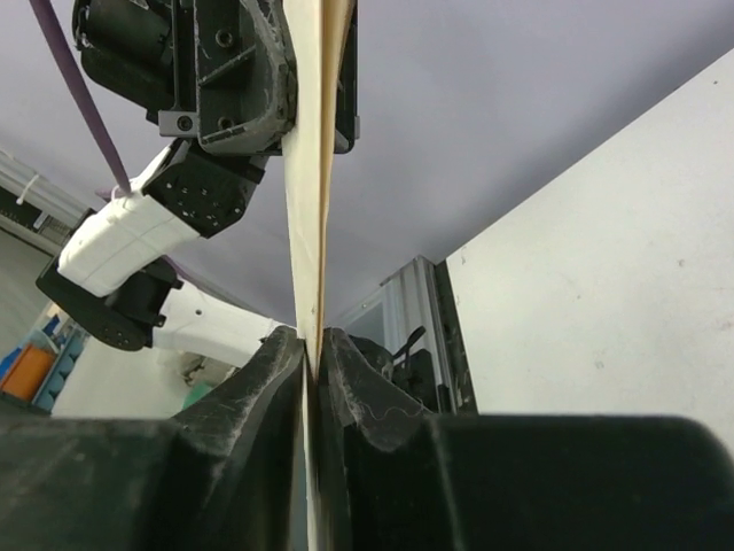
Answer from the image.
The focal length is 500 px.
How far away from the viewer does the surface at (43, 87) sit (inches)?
About 24.3 inches

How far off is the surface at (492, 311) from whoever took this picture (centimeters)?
About 63.7 centimeters

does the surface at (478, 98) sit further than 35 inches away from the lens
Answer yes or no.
No

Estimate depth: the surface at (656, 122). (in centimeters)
About 61.0 centimeters

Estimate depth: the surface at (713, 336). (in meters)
About 0.433 meters

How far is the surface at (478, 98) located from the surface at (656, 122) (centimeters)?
About 20.4 centimeters

